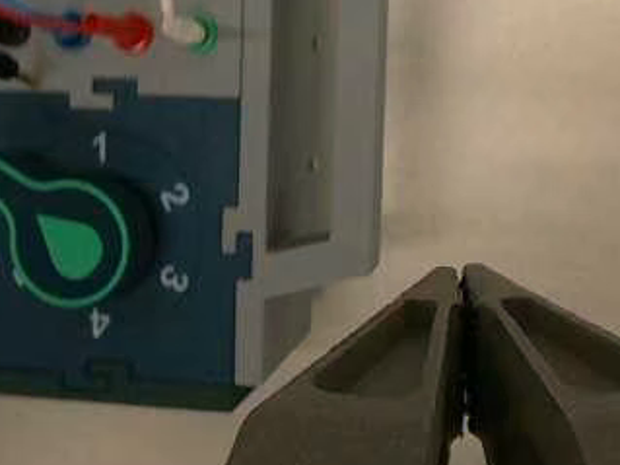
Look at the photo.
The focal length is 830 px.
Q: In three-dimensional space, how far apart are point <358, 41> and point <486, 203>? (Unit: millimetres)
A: about 114 millimeters
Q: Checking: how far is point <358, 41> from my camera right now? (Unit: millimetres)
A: about 272 millimeters
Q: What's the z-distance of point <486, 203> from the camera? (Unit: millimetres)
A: about 355 millimeters
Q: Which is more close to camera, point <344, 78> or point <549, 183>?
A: point <344, 78>
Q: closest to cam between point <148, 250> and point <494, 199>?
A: point <148, 250>
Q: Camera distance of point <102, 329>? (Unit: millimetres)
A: about 308 millimeters
